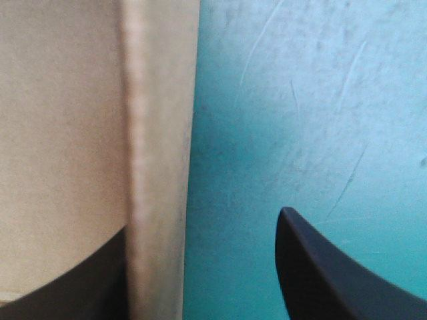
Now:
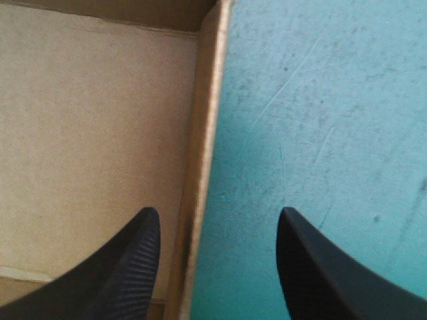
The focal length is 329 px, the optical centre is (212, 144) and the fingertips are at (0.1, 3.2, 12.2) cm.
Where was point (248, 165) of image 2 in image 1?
[250, 112]
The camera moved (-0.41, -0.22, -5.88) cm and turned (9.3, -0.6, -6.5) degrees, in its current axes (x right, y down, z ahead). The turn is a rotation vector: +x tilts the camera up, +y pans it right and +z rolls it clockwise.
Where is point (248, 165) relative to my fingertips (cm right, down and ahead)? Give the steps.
In image 1: (250, 112)
Lens distortion: small
Without the rotation = (250, 112) rotated by (-9.3, 0.6, 6.5) degrees = (254, 170)
Disparity in x = 254 − 248 = 6 px, too small to triangulate
Depth ≈ 21.5 cm
Right of the camera = (x − centre x) × depth / focal length = (248 − 212) × 21.5 / 329 = 2.4 cm
Down from the camera = (y − centre y) × depth / focal length = (165 − 144) × 21.5 / 329 = 1.4 cm
Offset = (right, down, depth) − fingertips = (2.4, 1.4, 21.5) − (0.1, 3.2, 12.2) = (2.3, -1.8, 9.3) cm
Would closing now pinch that exact spot? no
